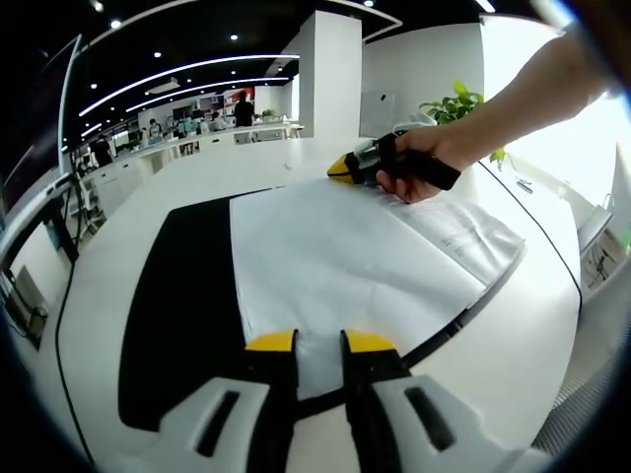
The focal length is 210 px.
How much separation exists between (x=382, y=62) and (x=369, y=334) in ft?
13.204

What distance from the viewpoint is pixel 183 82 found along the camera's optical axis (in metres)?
3.800

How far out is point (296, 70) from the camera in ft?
15.961

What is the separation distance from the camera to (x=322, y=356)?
10.8 centimetres

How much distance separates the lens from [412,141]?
0.229m

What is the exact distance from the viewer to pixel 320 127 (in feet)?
8.452

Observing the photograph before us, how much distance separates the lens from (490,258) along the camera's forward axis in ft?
0.542

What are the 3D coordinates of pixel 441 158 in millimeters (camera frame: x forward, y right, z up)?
(204, 147, 93)

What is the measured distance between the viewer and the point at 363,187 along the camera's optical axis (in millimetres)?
314

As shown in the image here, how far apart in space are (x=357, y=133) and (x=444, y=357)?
10.615ft

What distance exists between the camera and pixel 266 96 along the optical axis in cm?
538.5

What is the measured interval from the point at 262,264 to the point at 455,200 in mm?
321

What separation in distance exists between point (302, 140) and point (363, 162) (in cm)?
71.6

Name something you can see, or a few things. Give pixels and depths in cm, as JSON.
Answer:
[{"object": "paper", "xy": [344, 255], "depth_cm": 18.4}]

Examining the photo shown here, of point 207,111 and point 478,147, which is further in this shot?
point 207,111

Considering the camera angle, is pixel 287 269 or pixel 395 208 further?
pixel 395 208

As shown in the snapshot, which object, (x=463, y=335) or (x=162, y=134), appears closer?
(x=463, y=335)

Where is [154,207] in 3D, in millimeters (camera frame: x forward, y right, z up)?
(303, -311, 55)
